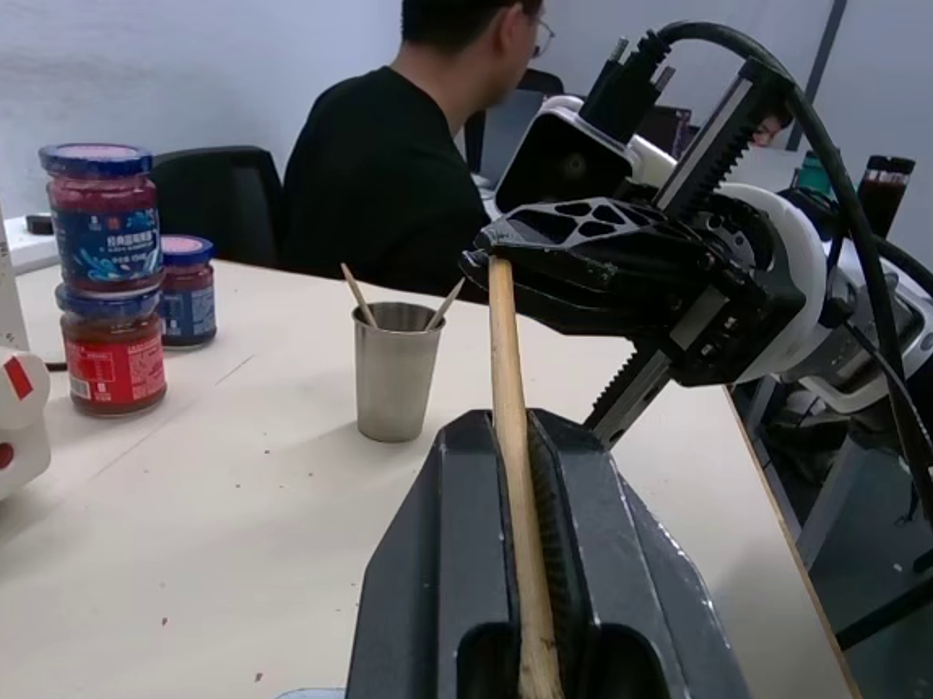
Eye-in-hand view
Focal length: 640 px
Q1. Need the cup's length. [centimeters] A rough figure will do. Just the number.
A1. 10

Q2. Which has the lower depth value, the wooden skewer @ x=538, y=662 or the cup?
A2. wooden skewer

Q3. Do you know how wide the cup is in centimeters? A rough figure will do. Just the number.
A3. 5

